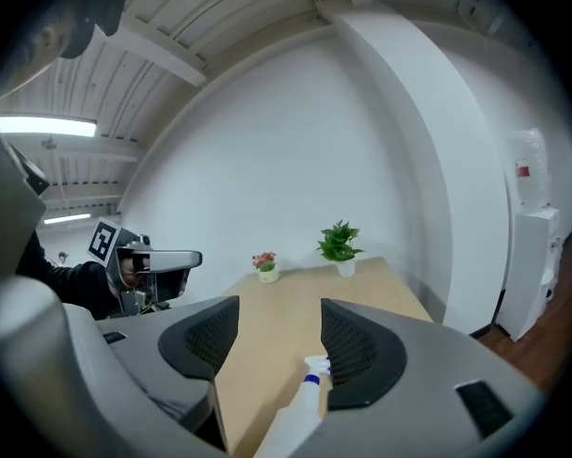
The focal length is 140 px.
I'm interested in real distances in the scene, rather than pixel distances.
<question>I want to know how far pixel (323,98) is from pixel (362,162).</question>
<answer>61.1 centimetres or so.</answer>
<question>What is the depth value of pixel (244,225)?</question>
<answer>I'd estimate 121.7 centimetres.</answer>
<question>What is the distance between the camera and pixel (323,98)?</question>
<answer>About 86.7 centimetres.</answer>
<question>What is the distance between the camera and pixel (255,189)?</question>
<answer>It's 114.7 centimetres away.</answer>
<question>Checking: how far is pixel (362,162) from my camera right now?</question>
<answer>About 85.6 centimetres.</answer>
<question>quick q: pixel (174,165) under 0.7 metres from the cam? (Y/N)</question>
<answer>N</answer>
